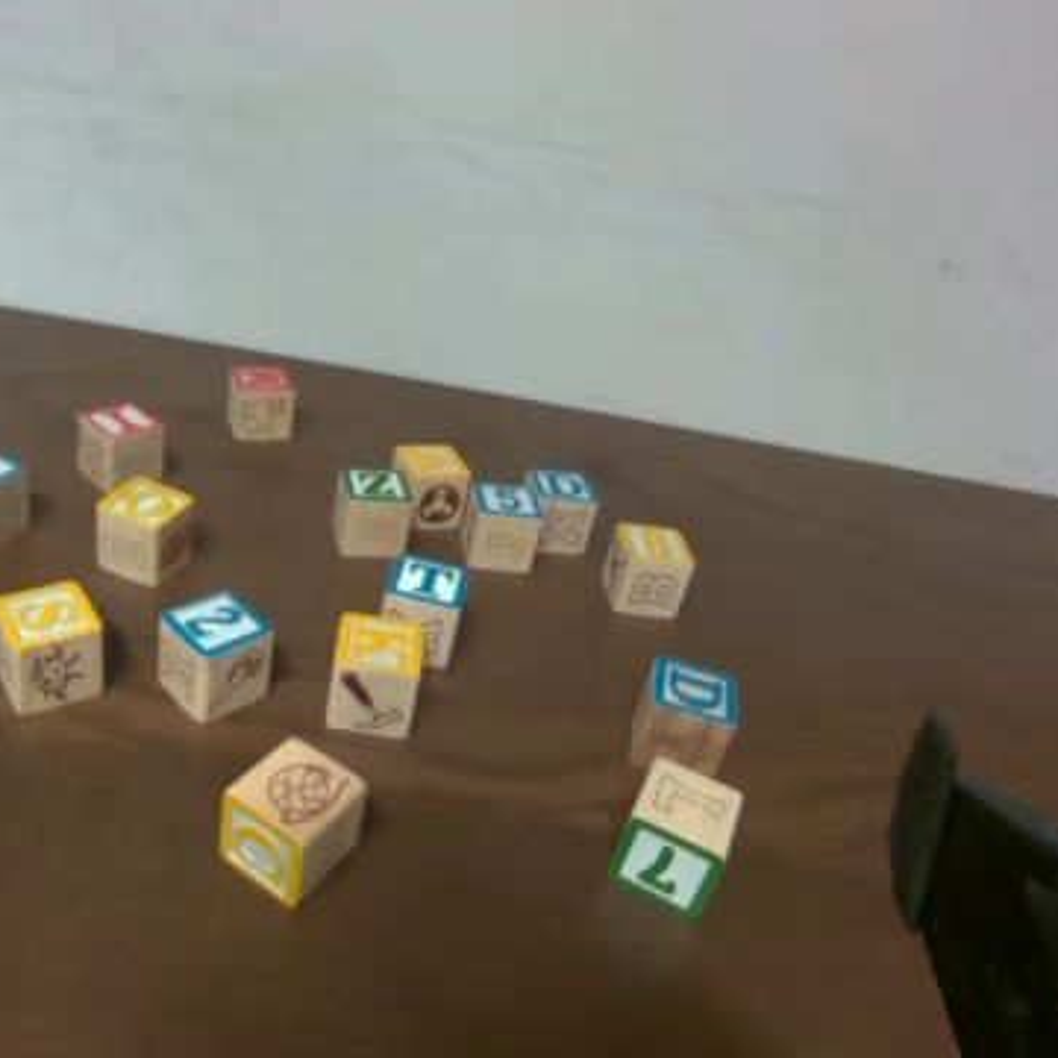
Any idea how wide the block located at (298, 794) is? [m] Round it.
Approximately 0.04m.
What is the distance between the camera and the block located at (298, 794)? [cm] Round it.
The depth is 27cm.
